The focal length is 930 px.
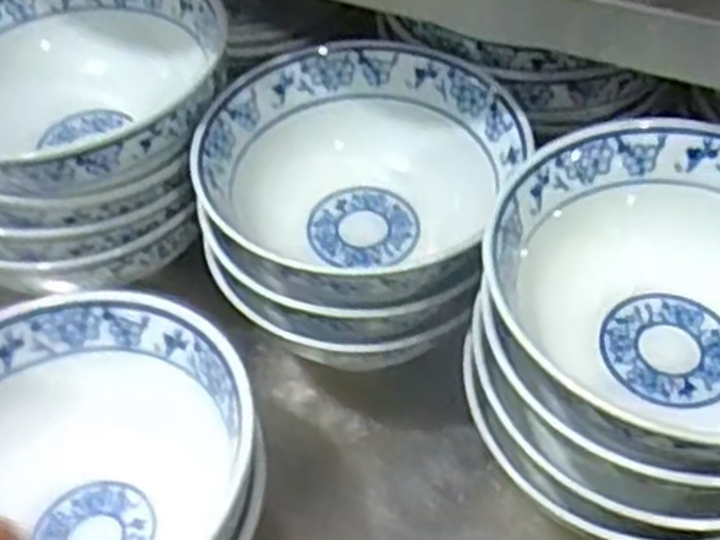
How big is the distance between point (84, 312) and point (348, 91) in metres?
0.216

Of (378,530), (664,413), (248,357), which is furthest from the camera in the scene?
(248,357)

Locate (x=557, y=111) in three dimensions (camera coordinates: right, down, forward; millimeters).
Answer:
(126, -101, 590)

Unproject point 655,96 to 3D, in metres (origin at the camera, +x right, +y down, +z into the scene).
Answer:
(0.203, -0.119, 0.637)

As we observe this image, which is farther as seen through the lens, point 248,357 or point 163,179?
point 248,357

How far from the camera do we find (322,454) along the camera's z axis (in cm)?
60.1

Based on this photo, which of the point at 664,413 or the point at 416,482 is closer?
the point at 664,413

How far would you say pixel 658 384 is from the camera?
47.3 centimetres

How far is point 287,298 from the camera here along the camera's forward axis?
1.668ft

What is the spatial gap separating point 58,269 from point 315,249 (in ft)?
0.522

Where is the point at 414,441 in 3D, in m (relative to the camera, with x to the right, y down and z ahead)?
(0.036, 0.112, 0.606)

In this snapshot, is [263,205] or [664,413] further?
[263,205]

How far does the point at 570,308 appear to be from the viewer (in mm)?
497

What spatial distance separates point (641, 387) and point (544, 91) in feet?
0.675

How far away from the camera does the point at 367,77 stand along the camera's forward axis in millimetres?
596

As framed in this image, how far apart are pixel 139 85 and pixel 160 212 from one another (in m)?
0.103

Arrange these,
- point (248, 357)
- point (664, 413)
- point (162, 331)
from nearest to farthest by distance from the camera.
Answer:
point (664, 413) → point (162, 331) → point (248, 357)

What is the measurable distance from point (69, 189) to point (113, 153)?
33 millimetres

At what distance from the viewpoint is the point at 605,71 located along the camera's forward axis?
56.9 cm

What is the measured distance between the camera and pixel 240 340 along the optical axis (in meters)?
0.655

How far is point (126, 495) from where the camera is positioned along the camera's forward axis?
529 millimetres

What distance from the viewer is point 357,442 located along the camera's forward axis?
1.986ft

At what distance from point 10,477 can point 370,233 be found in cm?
25.7
